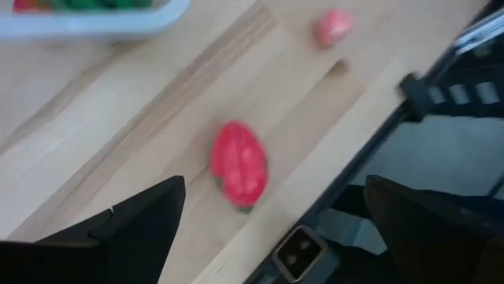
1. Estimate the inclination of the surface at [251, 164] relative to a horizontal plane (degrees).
13 degrees
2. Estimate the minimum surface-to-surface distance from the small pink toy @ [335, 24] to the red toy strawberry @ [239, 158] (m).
0.108 m
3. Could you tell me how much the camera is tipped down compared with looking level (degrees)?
70 degrees
